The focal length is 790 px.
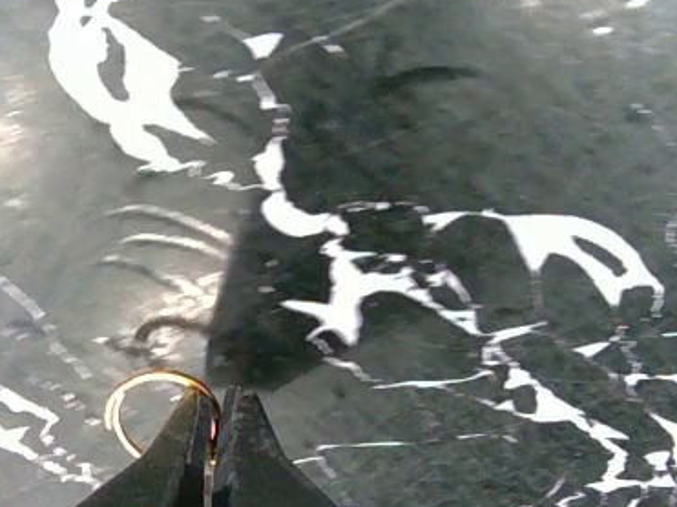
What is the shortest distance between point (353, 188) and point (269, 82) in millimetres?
21

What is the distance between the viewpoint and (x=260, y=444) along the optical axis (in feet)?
0.367

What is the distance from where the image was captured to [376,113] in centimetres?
11.9

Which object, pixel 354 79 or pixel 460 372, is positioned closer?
pixel 354 79

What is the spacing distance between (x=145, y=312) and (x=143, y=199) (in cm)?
2.4

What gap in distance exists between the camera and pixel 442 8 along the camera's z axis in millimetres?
111

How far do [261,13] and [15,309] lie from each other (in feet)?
0.249

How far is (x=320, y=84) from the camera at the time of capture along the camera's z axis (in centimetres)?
11.8

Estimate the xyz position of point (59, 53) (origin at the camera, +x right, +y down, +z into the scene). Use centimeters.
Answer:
(-4.2, -3.0, 11.8)

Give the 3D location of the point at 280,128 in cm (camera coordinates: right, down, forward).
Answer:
(-0.9, -1.9, 12.2)

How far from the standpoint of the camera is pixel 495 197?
125mm

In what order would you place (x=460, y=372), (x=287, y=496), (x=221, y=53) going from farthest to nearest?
(x=460, y=372)
(x=221, y=53)
(x=287, y=496)

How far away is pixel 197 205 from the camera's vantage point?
0.429 ft

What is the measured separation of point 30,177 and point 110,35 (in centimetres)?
3.0

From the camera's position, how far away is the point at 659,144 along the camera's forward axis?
4.68 inches

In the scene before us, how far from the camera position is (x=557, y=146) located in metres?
0.120

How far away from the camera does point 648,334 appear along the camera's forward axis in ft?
0.450

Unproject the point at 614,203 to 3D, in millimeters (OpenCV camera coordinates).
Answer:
(41, -7, 124)

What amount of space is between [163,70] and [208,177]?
0.019m

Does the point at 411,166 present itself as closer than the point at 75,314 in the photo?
Yes

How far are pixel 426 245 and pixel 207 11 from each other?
5.0 cm

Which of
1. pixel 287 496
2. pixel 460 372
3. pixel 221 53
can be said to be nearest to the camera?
pixel 287 496
